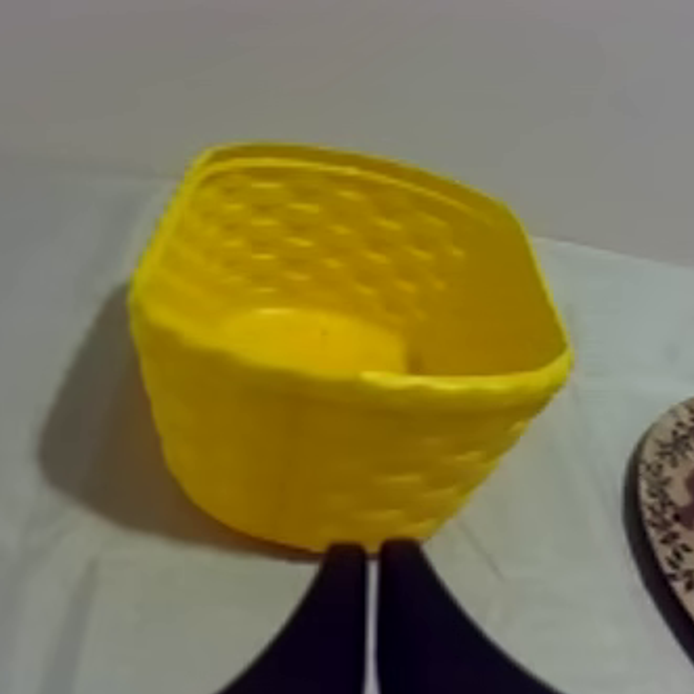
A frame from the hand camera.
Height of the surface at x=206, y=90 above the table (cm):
8.1
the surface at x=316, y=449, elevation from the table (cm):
7.7
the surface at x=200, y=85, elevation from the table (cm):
8.5
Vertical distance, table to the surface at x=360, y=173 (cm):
10.1
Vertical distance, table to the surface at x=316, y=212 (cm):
7.2
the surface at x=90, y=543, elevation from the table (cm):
0.0
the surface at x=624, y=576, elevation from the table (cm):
0.0
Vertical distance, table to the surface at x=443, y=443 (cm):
8.5
